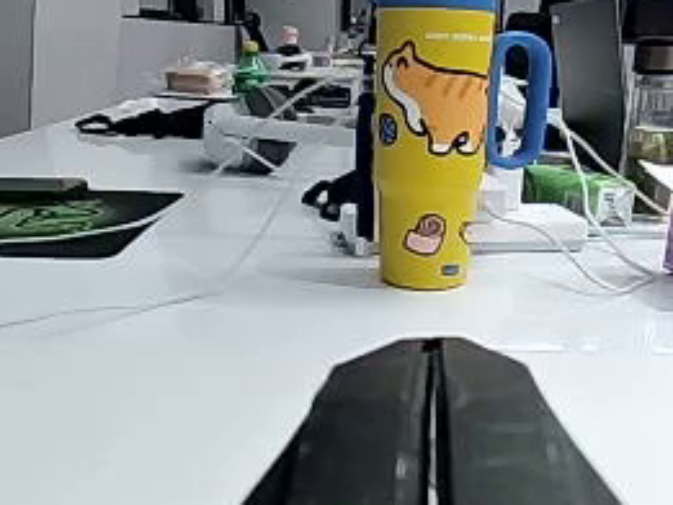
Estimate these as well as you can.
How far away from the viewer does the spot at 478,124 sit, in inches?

Maybe 21.3 inches.

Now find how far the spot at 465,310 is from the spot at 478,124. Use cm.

Best guess: 13.1 centimetres.

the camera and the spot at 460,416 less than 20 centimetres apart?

Yes.

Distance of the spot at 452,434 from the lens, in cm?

Roughly 7.0 centimetres.

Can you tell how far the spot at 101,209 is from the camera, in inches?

The depth is 31.1 inches.

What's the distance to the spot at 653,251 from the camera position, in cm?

Looks like 68.5 centimetres.

